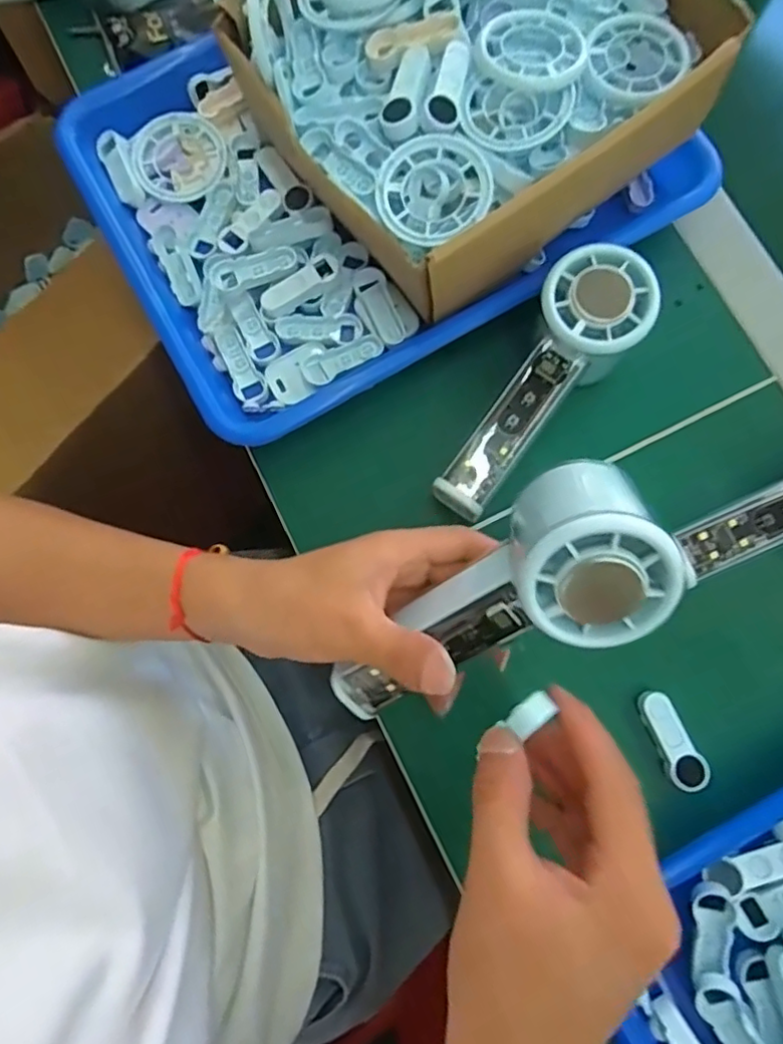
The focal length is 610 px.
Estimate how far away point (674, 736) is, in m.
0.309
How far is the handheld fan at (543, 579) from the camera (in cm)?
27.2
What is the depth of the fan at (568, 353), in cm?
33.2
